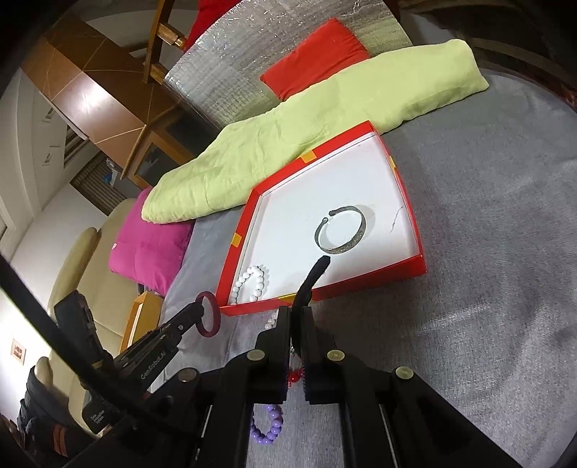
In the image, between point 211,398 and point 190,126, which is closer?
point 211,398

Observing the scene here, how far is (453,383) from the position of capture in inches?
3.96

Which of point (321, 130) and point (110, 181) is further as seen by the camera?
point (110, 181)

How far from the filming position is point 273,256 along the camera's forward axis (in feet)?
0.99

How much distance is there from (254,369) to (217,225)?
50.7 cm

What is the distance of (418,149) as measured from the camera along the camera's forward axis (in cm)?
23.9

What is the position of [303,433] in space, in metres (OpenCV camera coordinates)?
(0.010, 0.158, 0.146)

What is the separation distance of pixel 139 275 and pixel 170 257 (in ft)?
0.45

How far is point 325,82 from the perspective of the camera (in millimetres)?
366

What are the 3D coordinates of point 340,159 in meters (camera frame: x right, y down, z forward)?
(0.077, -0.152, 0.329)

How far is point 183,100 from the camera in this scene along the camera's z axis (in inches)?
31.05

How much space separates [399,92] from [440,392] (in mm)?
391

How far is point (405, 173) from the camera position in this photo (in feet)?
0.76

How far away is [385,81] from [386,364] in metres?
0.41

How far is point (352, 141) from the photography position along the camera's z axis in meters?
0.33

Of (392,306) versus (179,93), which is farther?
(179,93)

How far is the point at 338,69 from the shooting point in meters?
0.55
